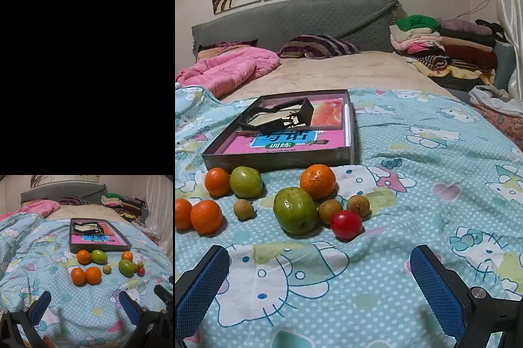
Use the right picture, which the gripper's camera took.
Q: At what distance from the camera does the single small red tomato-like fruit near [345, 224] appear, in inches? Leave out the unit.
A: 7.8
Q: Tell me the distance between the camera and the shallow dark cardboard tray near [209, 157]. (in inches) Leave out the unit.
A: 10.6
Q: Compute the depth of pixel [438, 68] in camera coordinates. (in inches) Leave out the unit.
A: 54.3
